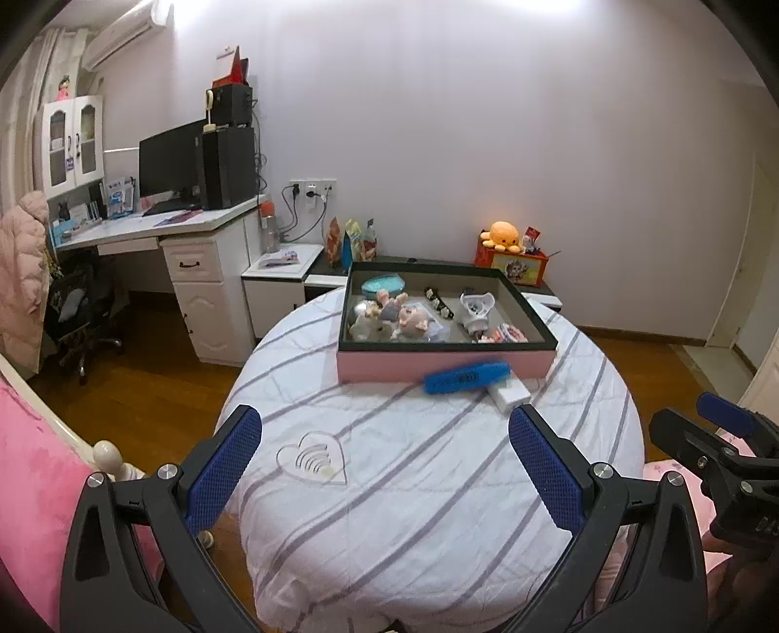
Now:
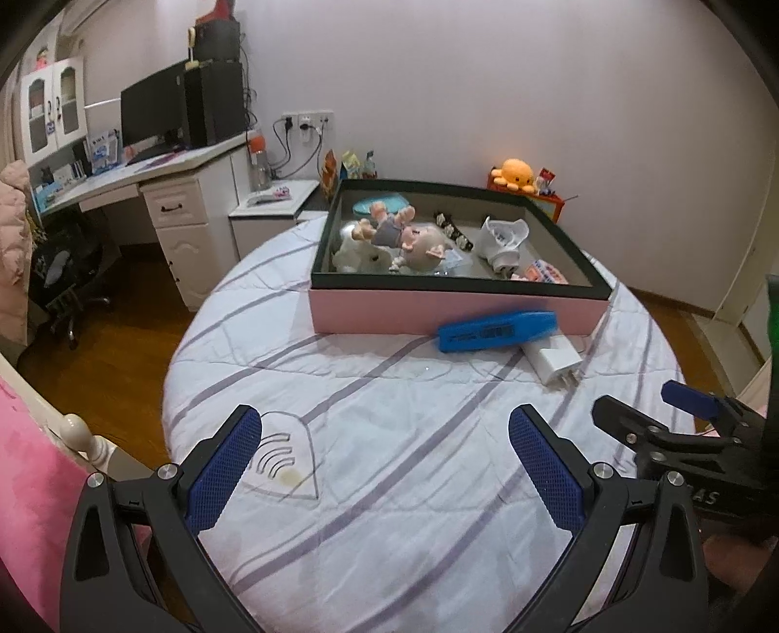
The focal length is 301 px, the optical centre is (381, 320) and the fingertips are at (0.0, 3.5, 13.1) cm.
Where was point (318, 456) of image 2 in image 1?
[346, 458]
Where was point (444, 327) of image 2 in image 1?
[429, 377]
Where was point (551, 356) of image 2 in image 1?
[506, 394]
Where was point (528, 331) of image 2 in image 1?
[489, 377]
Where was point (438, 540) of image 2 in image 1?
[425, 509]
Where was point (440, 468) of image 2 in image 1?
[426, 465]
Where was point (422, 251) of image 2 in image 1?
[413, 325]
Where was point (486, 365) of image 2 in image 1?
[459, 401]
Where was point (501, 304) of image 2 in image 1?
[469, 359]
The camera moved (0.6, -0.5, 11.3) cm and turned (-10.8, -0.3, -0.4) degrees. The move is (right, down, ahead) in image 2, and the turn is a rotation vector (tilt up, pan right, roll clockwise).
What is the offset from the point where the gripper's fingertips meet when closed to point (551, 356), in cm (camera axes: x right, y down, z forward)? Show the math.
Match in image 1: (506, 394)
Lens distortion: too large to triangulate
Depth by eye ≈ 21.4 cm
Right of the camera ≈ 13.7 cm
Down from the camera ≈ 2.9 cm
Offset = (right, down, depth) − fingertips = (13.7, 2.9, 21.4) − (0.0, 3.5, 13.1) = (13.7, -0.6, 8.3) cm
If I closed now, would that point be between the fingertips? no
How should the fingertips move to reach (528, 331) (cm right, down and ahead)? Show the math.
Match in image 1: (489, 377)
Lens distortion: too large to triangulate
Depth by eye ≈ 22.2 cm
Right of the camera ≈ 11.9 cm
Down from the camera ≈ 0.9 cm
Offset = (right, down, depth) − fingertips = (11.9, 0.9, 22.2) − (0.0, 3.5, 13.1) = (11.9, -2.6, 9.1) cm
If I closed now, would that point be between the fingertips? no
